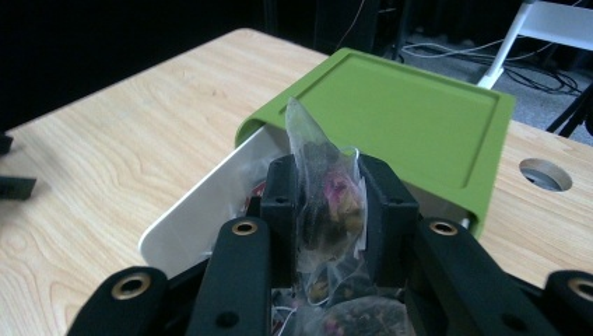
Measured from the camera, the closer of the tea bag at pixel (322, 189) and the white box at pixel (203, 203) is the tea bag.
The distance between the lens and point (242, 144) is nineteen centimetres.
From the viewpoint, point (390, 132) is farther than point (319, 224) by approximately ten centimetres.
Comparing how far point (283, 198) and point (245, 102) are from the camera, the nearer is point (283, 198).
